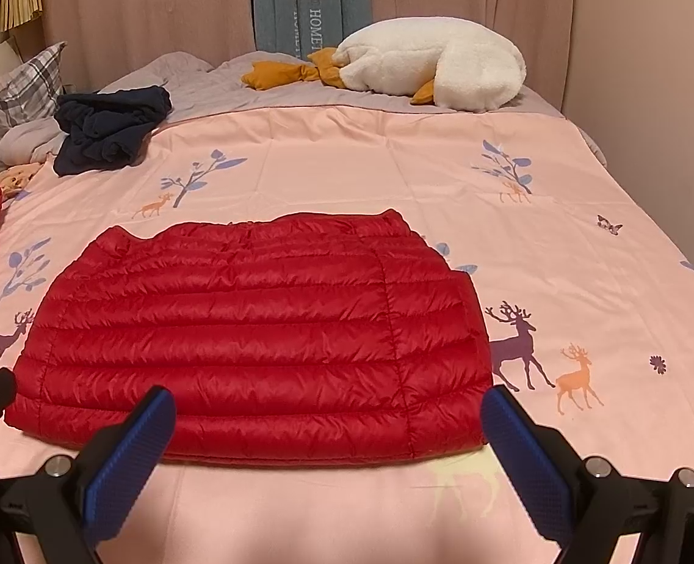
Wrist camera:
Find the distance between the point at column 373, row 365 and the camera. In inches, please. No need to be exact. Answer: 11 in
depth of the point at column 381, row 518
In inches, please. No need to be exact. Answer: 9 in
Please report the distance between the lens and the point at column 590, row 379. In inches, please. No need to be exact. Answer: 12 in
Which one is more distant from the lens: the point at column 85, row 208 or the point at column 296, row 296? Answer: the point at column 85, row 208
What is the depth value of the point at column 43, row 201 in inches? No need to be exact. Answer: 24 in
